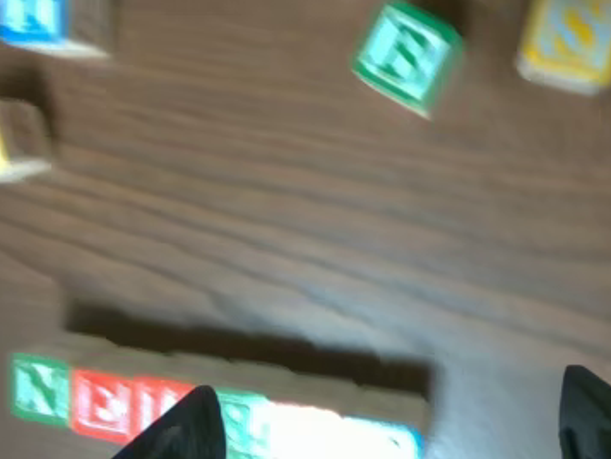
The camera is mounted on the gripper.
(1) Compared with the green block at (40, 374), which side edge of the frame is the yellow-faced cube at (582, 7) closer to, right or left? Answer in JSON.
Solution: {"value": "right"}
(2) If the camera image is displayed rotated a half-turn, which side, right or left, would the green block at (40, 374) be on relative to the yellow-faced cube at (582, 7)? Answer in JSON.
Solution: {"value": "right"}
(3) With y growing downward, would a filter keeping objects whose y is greater than the y of the yellow-faced cube at (582, 7) keep the green block at (40, 374)? Answer in JSON.
Solution: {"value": "yes"}
